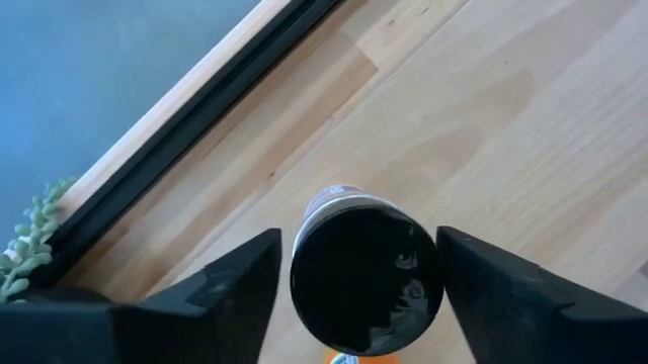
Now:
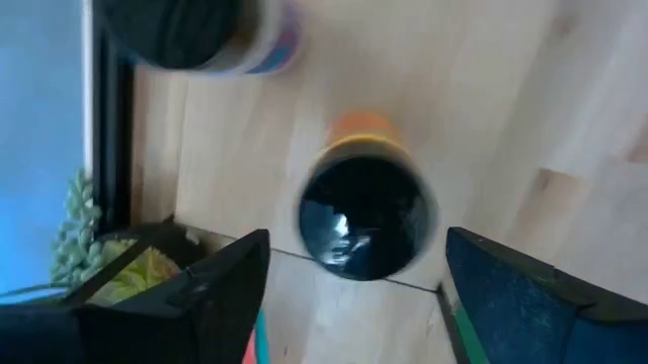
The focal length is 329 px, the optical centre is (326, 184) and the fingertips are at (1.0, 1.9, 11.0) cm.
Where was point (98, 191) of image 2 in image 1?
[64, 231]
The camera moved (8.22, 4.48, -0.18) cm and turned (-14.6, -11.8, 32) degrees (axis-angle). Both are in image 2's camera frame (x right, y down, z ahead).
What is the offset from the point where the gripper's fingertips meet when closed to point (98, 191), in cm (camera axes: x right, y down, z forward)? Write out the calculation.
In image 1: (64, 231)
Lens distortion: small
Corrected for the turn = (64, 231) rotated by (14.6, 11.8, -32) degrees = (198, 245)
Disparity in x = 198 - 98 = 100 px
Pixels from centre = 198 - 326 = -128 px
Depth = (focal length × move right - pixels from centre × move ahead) / disparity = (329 × 8.22 - (-128) × (-0.18)) / 100 = (2704.38 - 23.04) / 100 = 2681.34 / 100 = 26.8 cm
Right of the camera ≈ -18.8 cm
Down from the camera ≈ 0.6 cm
Offset = (right, down, depth) - fingertips = (-18.8, 0.6, 26.8) - (1.0, 1.9, 11.0) = (-19.8, -1.3, 15.8) cm
Between the fingers? no
